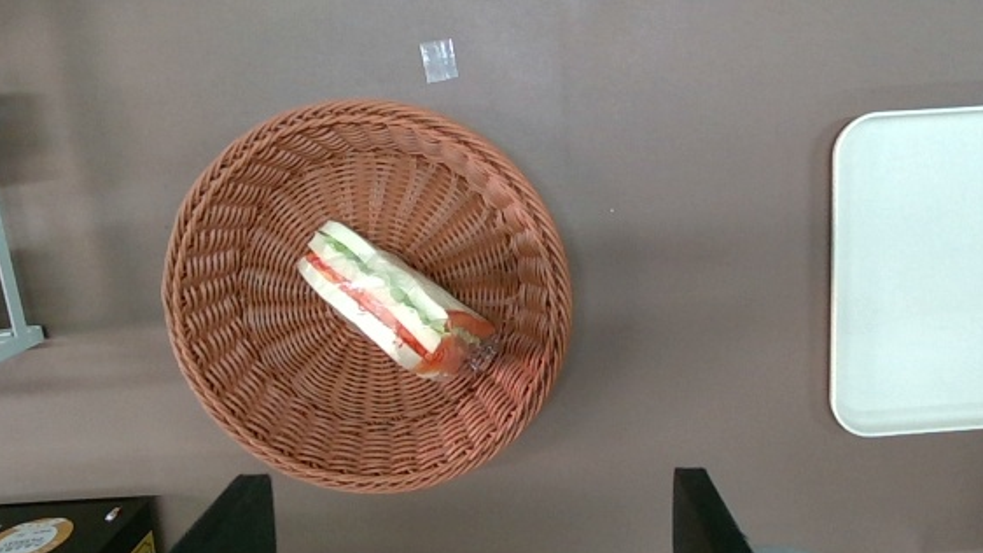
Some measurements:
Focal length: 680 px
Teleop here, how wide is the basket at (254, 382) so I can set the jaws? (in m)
0.296 metres

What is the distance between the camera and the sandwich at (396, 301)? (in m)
0.444 metres

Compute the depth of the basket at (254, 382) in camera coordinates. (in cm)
53.3 centimetres

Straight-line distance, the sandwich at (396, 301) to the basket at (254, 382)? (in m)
0.172 metres

